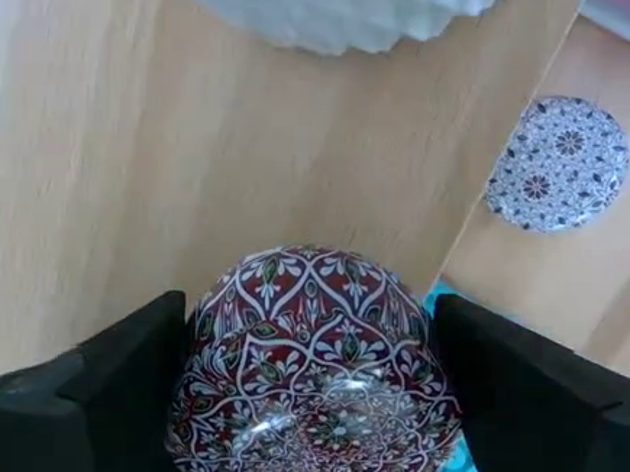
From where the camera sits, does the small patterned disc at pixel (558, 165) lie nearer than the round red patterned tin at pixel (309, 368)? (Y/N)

N

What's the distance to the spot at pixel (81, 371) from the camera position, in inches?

2.5 in, roughly.

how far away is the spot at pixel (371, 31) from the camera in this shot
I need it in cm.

Roughly 12.7 cm from the viewpoint.

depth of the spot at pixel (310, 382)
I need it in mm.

81 mm, roughly.

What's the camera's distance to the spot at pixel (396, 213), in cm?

Approximately 14.6 cm.

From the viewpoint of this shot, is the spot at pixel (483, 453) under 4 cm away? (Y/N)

N

